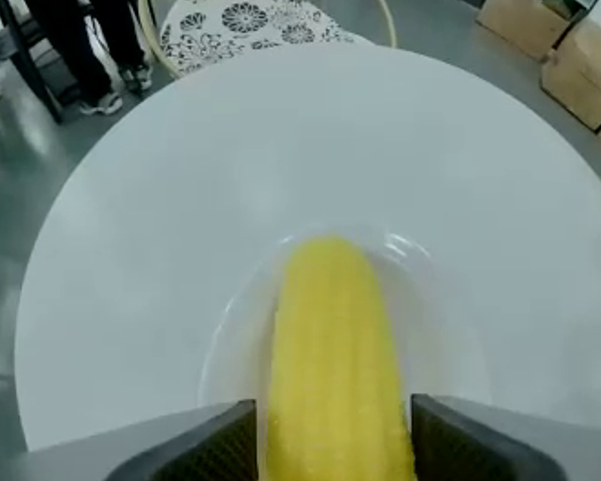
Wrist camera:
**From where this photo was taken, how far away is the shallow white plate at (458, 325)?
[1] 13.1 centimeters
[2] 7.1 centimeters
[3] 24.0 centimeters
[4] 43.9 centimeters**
1

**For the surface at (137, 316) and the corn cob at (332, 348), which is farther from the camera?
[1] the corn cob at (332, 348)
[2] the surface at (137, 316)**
2

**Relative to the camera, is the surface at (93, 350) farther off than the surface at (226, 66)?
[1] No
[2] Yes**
1

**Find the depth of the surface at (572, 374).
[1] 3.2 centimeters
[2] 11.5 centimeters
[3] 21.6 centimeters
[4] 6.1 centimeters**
2

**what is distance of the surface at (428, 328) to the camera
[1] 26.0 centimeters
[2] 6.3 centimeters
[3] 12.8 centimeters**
3

